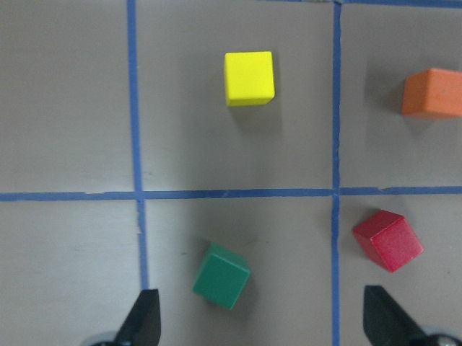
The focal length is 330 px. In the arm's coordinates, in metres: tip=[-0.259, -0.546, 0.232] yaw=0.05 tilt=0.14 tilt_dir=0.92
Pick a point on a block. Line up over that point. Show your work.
Block: pixel (385, 236)
Going straight down, the gripper lands at: (225, 220)
Error right in the picture ~ 0.177 m
Error up in the picture ~ -0.017 m
Picture right, in the arm's axes = (cos(yaw), sin(yaw)) = (cos(0.05), sin(0.05)) = (0.999, 0.050)
Picture up, in the arm's axes = (-sin(yaw), cos(yaw)) = (-0.050, 0.999)
Move = error right * picture right + error up * picture up = 0.177 * (0.999, 0.050) + (-0.017) * (-0.050, 0.999) = (0.178, -0.008) m
New position = tip + move = (-0.259, -0.546) + (0.178, -0.008) = (-0.081, -0.554) m
Length of the move = sqrt(0.178**2 + (-0.008)**2) = 0.178 m
Lined up before the move (within 0.02 m)? 0.178 >= 0.02, so no
